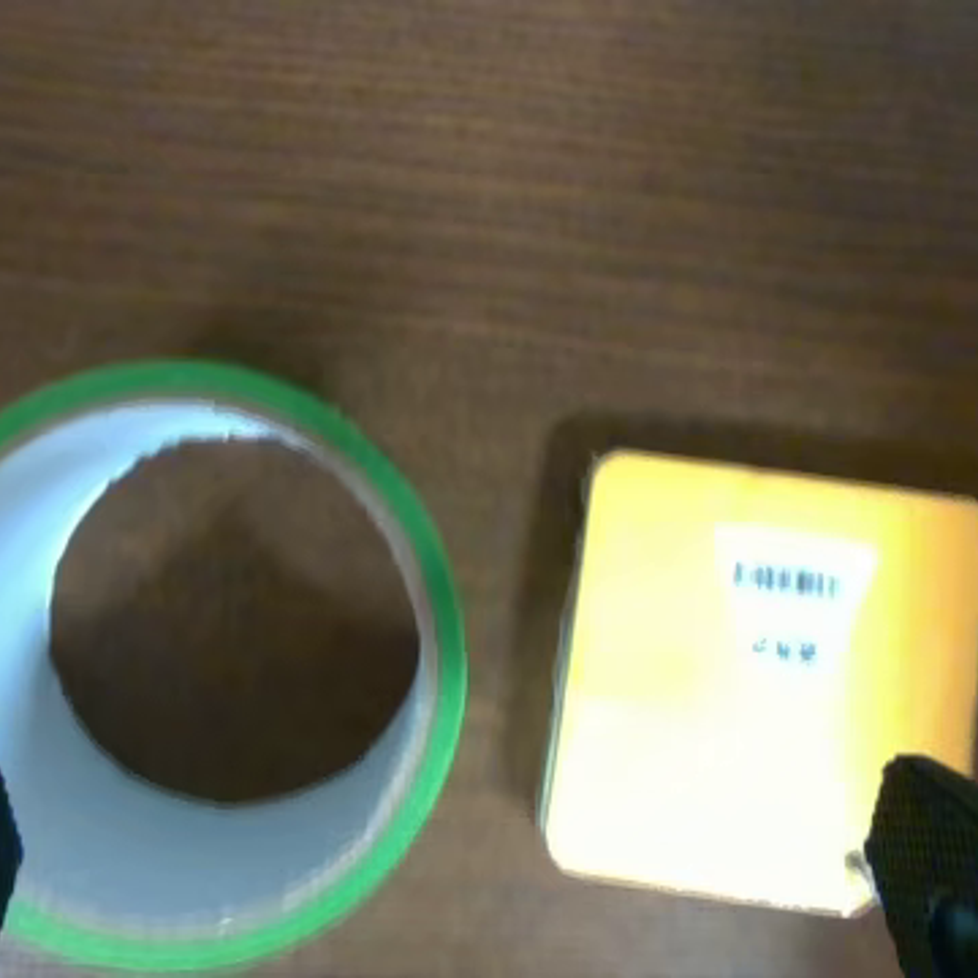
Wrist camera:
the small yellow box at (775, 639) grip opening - 7.9 centimetres.
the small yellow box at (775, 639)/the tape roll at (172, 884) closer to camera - The tape roll.
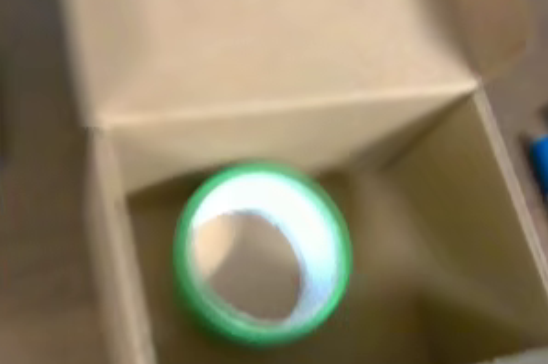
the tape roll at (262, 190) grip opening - 9.2 centimetres.
